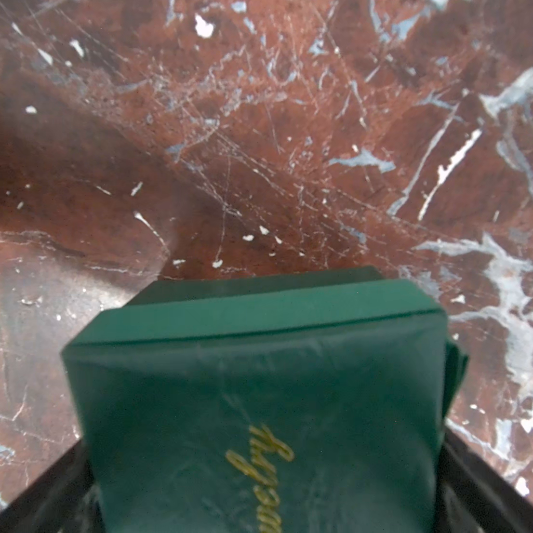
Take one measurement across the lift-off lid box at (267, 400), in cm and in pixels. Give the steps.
Actual size ≈ 8.6 cm
Opposite edges: (73, 400), (451, 400)
Size in the image = 451 - 73 = 378 px
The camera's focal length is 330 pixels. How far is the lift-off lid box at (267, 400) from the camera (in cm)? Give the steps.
Distance from the camera = focal length · actual size / size in the image = 330 · 8.6 / 378 = 7.5 cm
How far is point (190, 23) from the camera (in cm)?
10.5
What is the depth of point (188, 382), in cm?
7.0
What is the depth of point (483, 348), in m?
0.12
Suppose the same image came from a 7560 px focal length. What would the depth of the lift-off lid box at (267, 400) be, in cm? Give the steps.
Distance from the camera = focal length · actual size / size in the image = 7560 · 8.6 / 378 = 172.0 cm
